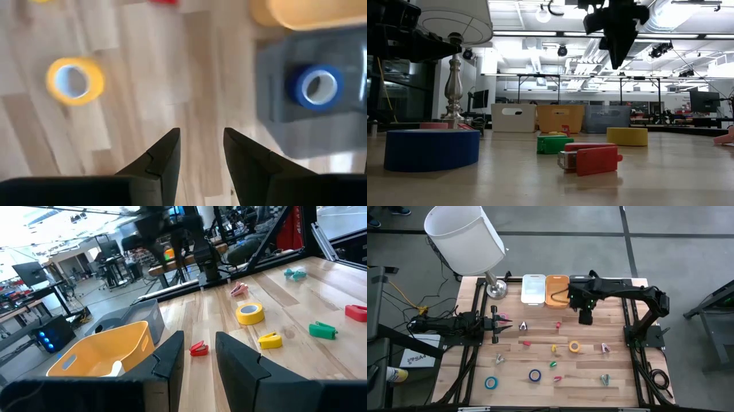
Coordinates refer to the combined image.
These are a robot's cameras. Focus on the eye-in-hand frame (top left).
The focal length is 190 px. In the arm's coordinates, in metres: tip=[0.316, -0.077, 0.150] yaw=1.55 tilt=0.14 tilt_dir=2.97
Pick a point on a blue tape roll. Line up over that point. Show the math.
Blue tape roll: at (315, 86)
Going straight down, the gripper lands at: (191, 91)
Error right in the image ~ 0.172 m
Error up in the image ~ 0.010 m
Image right, in the arm's axes = (cos(yaw), sin(yaw)) = (cos(1.55), sin(1.55)) = (0.021, 1.000)
Image up, in the arm's axes = (-sin(yaw), cos(yaw)) = (-1.000, 0.021)
Move = error right * image right + error up * image up = 0.172 * (0.021, 1.000) + 0.010 * (-1.000, 0.021) = (-0.006, 0.172) m
Target = tip + move = (0.316, -0.077) + (-0.006, 0.172) = (0.310, 0.095) m
Distance to move = sqrt((-0.006)**2 + 0.172**2) = 0.172 m
Lined up before the move (within 0.02 m)? 0.172 >= 0.02, so no
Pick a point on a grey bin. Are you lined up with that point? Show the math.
Grey bin: at (304, 131)
Going straight down, the gripper lands at: (191, 91)
Error right in the image ~ 0.179 m
Error up in the image ~ -0.066 m
Image right, in the arm's axes = (cos(yaw), sin(yaw)) = (cos(1.55), sin(1.55)) = (0.021, 1.000)
Image up, in the arm's axes = (-sin(yaw), cos(yaw)) = (-1.000, 0.021)
Move = error right * image right + error up * image up = 0.179 * (0.021, 1.000) + (-0.066) * (-1.000, 0.021) = (0.070, 0.178) m
Target = tip + move = (0.316, -0.077) + (0.070, 0.178) = (0.386, 0.101) m
Distance to move = sqrt(0.070**2 + 0.178**2) = 0.191 m
Lined up (within 0.02 m)? 0.191 >= 0.02, so no
